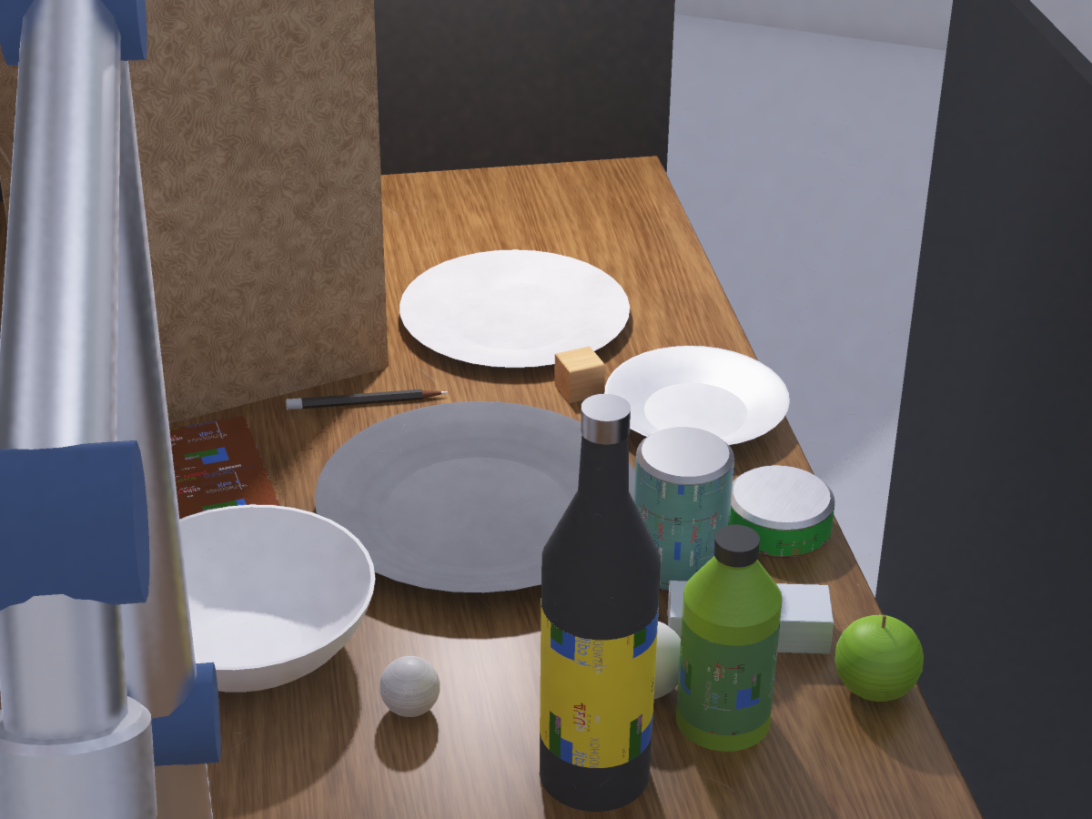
sensor-to-cube seen at (x=579, y=374) distance (m):
1.74
the bottle seen at (x=599, y=628) distance from viewpoint (m):
1.25
pixel (x=254, y=293) or pixel (x=1007, y=145) in front:
pixel (x=254, y=293)
pixel (x=317, y=624) depth (m):
1.49
nearest pick (pixel (x=513, y=55), the can seen at (x=783, y=510)):
can seen at (x=783, y=510)
pixel (x=547, y=252) z distance from camera (m):
1.98
Distance (the can seen at (x=783, y=510), pixel (x=1007, y=145)) (m):
0.64
camera proximity pixel (x=588, y=435) vs pixel (x=928, y=698):
pixel (x=588, y=435)
